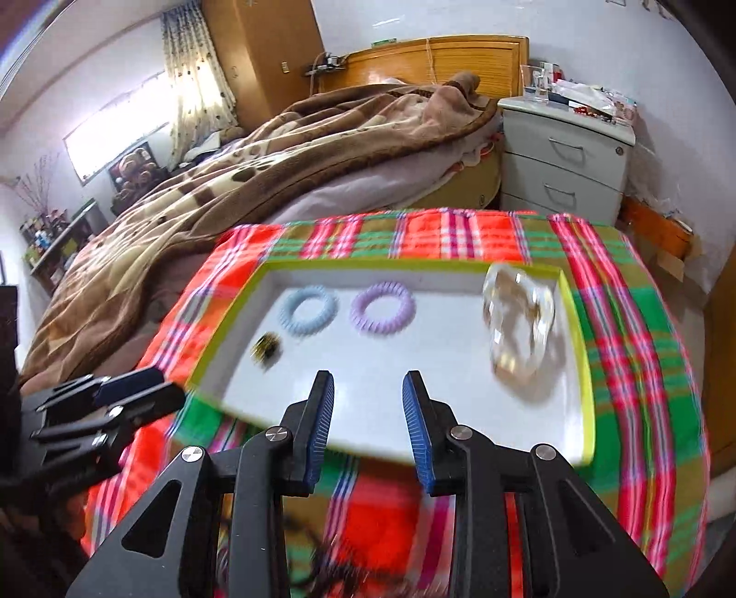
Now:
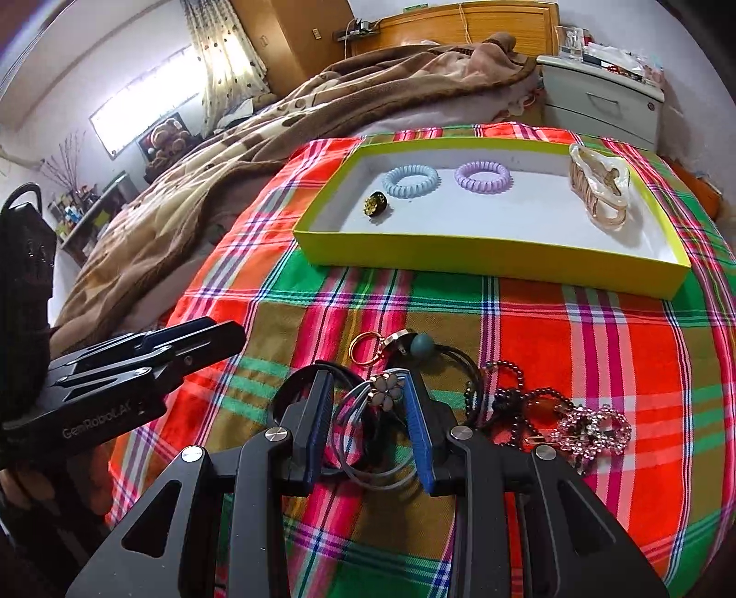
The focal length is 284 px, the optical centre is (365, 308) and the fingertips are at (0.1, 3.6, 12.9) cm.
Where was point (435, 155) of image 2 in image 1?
[337, 275]
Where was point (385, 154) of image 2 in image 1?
[289, 270]
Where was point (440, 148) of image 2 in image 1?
[342, 269]
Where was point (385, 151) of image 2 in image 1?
[289, 267]
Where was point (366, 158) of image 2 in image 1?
[272, 272]
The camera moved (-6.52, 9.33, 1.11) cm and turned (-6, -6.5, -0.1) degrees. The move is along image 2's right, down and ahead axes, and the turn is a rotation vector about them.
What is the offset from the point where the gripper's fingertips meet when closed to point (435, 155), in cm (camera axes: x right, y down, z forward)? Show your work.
Match in image 1: (337, 275)
Lens distortion: too large to triangulate
Depth ~ 24.3 cm
Right of the camera ~ 6.8 cm
Down from the camera ~ -15.1 cm
From the fingertips = (right, down, depth) - fingertips = (6.8, -15.1, 24.3) - (0.1, 3.6, 12.9) = (6.7, -18.7, 11.4) cm
Would closing now pinch that exact spot? no
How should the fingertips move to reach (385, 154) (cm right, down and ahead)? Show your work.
Match in image 1: (289, 270)
Lens distortion: too large to triangulate
Depth ~ 26.1 cm
Right of the camera ~ 2.1 cm
Down from the camera ~ -15.9 cm
From the fingertips = (right, down, depth) - fingertips = (2.1, -15.9, 26.1) - (0.1, 3.6, 12.9) = (2.0, -19.5, 13.2) cm
Would closing now pinch that exact spot? no
